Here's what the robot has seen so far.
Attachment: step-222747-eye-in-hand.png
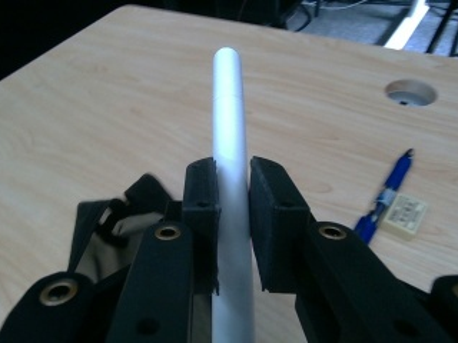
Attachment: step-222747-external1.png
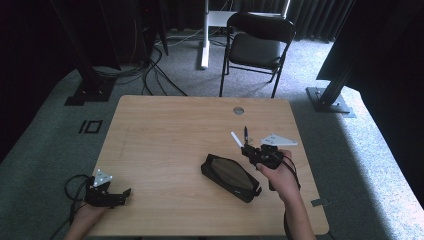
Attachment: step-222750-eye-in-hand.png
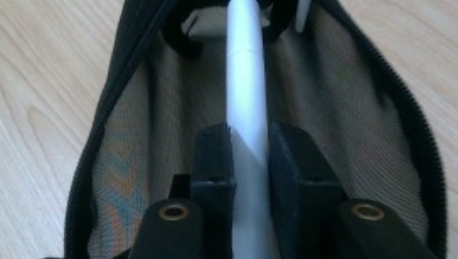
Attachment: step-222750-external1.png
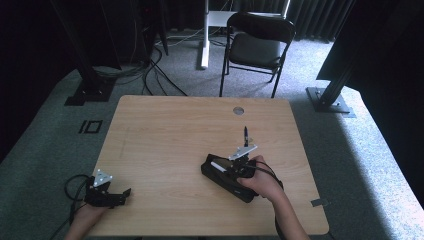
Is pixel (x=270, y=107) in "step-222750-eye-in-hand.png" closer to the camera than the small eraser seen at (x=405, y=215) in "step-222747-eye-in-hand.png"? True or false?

true

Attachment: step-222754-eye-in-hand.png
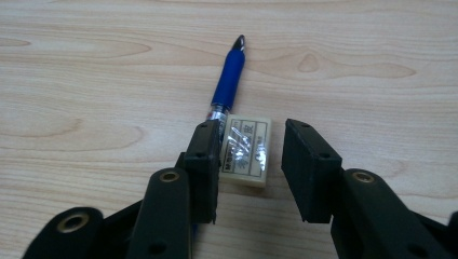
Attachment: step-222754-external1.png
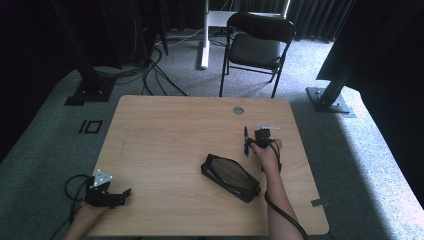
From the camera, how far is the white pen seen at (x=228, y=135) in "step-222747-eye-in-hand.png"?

roughly 11.5 centimetres

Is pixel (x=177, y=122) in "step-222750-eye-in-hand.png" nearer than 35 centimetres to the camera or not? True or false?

true

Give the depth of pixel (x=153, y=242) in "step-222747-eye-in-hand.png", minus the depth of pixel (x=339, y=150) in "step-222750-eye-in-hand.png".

-10.1 centimetres

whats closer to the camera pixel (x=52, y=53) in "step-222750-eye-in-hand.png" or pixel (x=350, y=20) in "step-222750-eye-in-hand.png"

pixel (x=350, y=20) in "step-222750-eye-in-hand.png"

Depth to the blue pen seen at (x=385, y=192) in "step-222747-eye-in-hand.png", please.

roughly 26.7 centimetres

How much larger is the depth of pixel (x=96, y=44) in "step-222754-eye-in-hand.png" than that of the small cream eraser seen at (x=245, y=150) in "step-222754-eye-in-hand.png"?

roughly 6.0 centimetres

